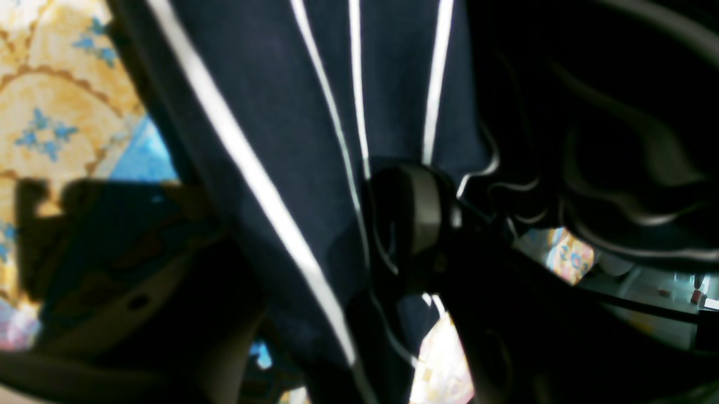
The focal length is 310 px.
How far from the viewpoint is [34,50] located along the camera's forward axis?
69 millimetres

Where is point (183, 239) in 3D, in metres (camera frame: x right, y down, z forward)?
(-0.053, 0.010, 0.090)

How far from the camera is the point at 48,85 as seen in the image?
71mm

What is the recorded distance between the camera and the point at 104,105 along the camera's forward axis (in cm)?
7.7

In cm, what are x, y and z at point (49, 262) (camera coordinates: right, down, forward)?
(-7.9, 1.4, 7.5)

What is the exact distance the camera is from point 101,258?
0.08m

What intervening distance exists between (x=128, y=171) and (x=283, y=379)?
0.09 metres

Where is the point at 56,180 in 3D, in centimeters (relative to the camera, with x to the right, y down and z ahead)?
(-7.6, -0.6, 7.4)

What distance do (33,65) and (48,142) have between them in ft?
0.06

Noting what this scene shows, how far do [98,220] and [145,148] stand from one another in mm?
22

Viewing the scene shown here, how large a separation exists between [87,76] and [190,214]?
0.04 m

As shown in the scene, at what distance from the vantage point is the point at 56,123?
0.07m

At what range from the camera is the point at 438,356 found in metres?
0.17

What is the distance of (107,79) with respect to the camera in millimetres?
76

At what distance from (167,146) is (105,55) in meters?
0.03

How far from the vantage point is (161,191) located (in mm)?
85

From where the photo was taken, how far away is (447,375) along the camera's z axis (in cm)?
17.7
